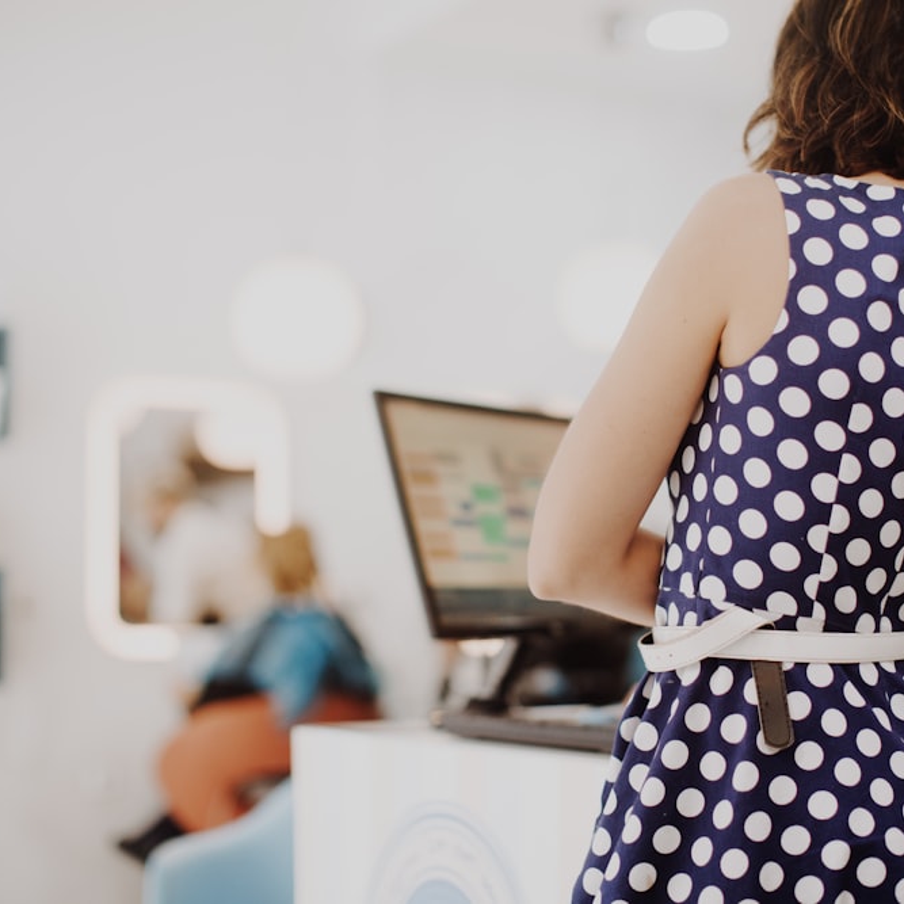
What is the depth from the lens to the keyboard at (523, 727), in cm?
154.1
